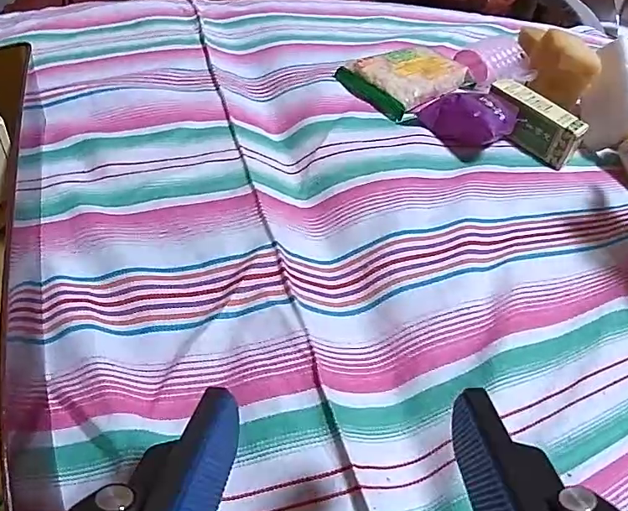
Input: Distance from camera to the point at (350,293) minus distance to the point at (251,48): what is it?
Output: -6.2 inches
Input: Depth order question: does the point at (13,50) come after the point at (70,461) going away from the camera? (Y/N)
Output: Y
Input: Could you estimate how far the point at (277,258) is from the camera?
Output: 8.7 inches
